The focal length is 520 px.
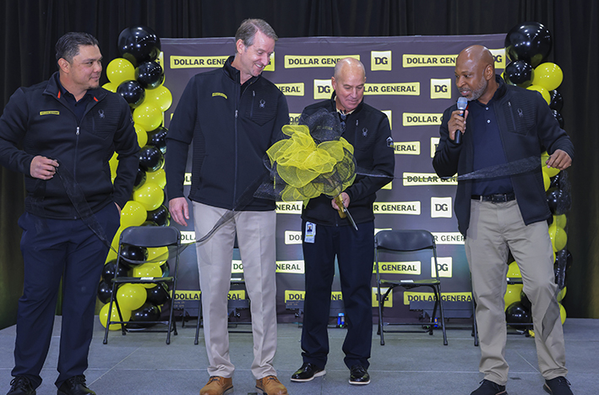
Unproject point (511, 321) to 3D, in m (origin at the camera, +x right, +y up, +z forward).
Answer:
(1.82, -1.06, 4.48)

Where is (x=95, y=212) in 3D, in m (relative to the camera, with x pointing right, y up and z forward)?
(-1.09, -0.08, 2.74)

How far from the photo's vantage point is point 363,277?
3.09 m

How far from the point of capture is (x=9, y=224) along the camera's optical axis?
547 cm

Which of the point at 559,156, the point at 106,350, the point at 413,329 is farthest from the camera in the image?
the point at 413,329

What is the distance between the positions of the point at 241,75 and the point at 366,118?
83 cm

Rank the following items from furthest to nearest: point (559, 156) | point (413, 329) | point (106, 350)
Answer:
point (413, 329) → point (106, 350) → point (559, 156)

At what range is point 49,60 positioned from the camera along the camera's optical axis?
553 centimetres

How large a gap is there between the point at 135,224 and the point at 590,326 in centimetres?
431

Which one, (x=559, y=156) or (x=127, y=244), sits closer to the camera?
(x=559, y=156)

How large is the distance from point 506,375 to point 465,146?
124 cm

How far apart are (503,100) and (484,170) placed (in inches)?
16.5

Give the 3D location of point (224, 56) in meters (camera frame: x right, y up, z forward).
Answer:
(-0.74, 1.38, 5.03)

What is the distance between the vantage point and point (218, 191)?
270cm

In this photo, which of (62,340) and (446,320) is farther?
(446,320)

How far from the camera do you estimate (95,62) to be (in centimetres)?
270

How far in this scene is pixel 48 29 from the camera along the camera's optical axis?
5.50m

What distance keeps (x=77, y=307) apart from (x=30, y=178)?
28.7 inches

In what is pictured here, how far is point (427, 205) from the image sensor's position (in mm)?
4918

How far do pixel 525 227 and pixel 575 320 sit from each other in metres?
3.11

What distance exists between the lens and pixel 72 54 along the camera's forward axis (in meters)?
2.65

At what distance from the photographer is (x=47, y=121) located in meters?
2.66

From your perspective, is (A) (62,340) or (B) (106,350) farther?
(B) (106,350)
